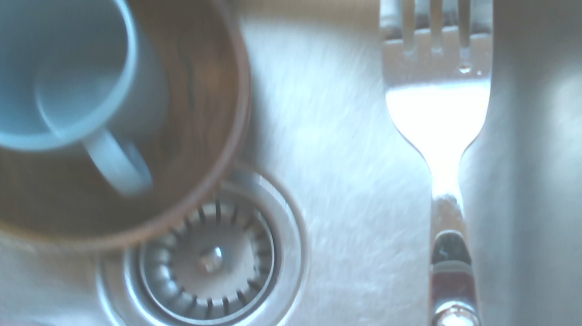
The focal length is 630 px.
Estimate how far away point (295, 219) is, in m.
0.349
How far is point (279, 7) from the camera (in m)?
0.359
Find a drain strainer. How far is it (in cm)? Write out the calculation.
Pixel: (206, 271)
Opposite edges: (157, 305), (269, 229)
Span in pixels = sqrt((269 - 157)^2 + (305 - 229)^2) = 135 px
Physical span ≈ 7.6 cm
Depth = focal length * physical span / span in pixels = 630 * 7.6 / 135 = 35.5 cm
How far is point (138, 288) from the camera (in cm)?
35.2
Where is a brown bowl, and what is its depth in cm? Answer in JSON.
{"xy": [56, 203], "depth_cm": 33.4}
